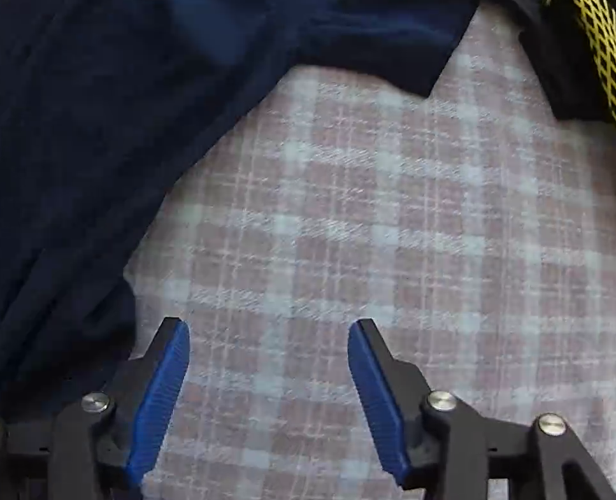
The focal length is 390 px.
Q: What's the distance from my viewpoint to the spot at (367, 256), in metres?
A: I'd estimate 0.218 metres.
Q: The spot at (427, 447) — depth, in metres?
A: Around 0.074 metres.
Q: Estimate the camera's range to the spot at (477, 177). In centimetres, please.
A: Maybe 22.7 centimetres.
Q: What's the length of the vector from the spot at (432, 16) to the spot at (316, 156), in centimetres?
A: Straight line: 14.8 centimetres.
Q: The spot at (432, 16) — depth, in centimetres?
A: I'd estimate 24.3 centimetres.
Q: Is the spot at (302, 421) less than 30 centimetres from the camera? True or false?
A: true
